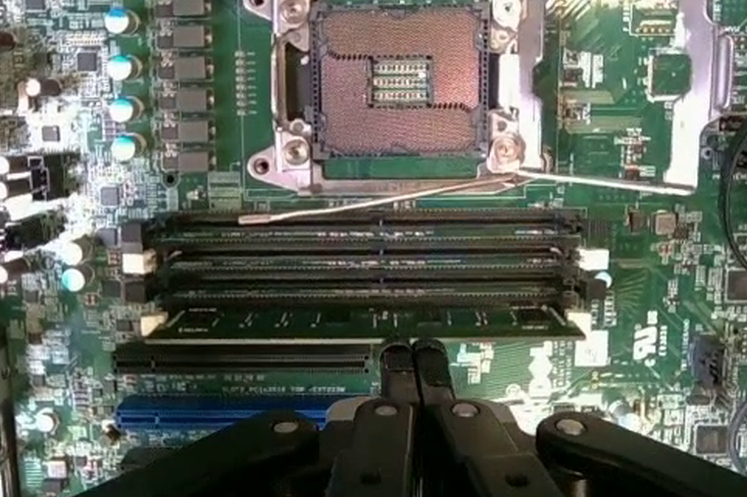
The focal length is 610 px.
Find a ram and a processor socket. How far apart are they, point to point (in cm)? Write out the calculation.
Ram: pixel (369, 321), depth ≈ 19.8 cm
Processor socket: pixel (402, 78), depth ≈ 20.3 cm
Difference across the image ≈ 8.0 cm
Depth difference = 20.3 - 19.8 = 0.5 cm
Distance = sqrt(difference across the image^2 + depth difference^2) = sqrt(8.0^2 + 0.5^2) = 8.0 cm
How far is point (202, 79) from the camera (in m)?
0.203
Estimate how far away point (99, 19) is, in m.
0.204
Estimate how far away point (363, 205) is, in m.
0.194
